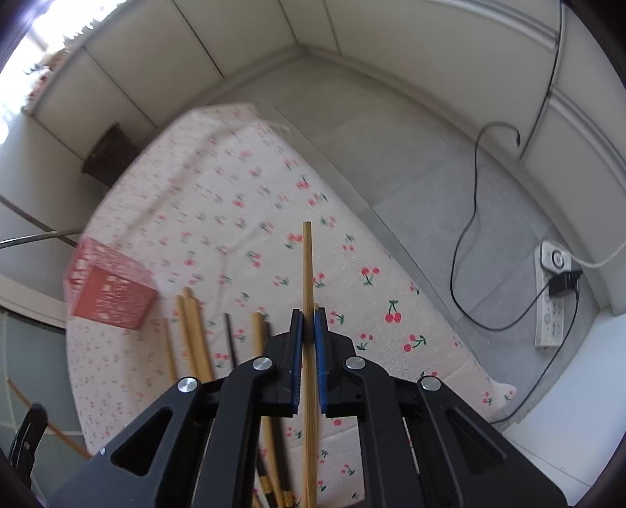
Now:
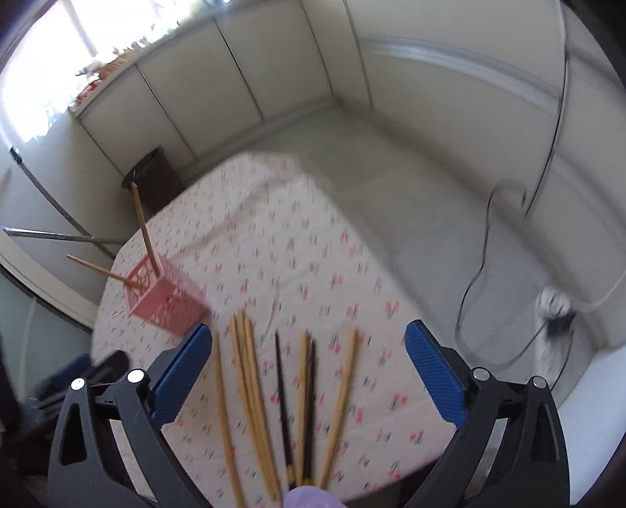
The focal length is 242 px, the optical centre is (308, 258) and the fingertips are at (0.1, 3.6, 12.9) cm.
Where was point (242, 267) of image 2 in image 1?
[188, 236]
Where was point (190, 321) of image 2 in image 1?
[140, 310]
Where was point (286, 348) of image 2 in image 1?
[238, 334]
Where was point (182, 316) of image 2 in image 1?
[129, 306]
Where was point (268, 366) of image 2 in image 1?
[221, 357]
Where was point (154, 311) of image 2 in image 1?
[95, 307]
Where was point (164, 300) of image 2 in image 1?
[103, 293]
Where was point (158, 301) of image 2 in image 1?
[97, 295]
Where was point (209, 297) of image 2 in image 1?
[155, 277]
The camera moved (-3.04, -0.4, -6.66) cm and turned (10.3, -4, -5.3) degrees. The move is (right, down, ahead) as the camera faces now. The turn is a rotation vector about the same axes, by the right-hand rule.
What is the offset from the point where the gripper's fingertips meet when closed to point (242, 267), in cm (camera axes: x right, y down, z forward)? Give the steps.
Match in image 1: (188, 236)
Lens distortion: too large to triangulate
Estimated depth ≈ 34.6 cm
Right of the camera ≈ -9.8 cm
Down from the camera ≈ 1.4 cm
From the fingertips = (right, down, depth) - fingertips = (-9.8, 1.4, 34.6) - (0.1, 3.6, 12.9) = (-9.9, -2.2, 21.7) cm
Would the fingertips close on that exact spot? no
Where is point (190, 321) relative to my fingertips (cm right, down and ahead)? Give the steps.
Match in image 1: (140, 310)
Lens distortion: too large to triangulate
Estimated depth ≈ 30.8 cm
Right of the camera ≈ -16.9 cm
Down from the camera ≈ 9.1 cm
From the fingertips = (right, down, depth) - fingertips = (-16.9, 9.1, 30.8) - (0.1, 3.6, 12.9) = (-17.0, 5.5, 17.9) cm
Would the fingertips close on that exact spot? no
